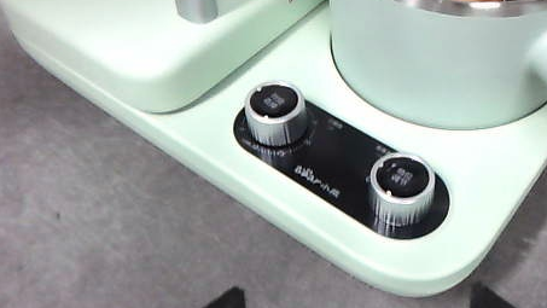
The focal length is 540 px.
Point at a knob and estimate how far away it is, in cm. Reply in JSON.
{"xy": [277, 117], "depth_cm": 29.5}
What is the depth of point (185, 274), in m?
0.320
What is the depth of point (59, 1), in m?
0.329
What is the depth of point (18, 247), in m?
0.330
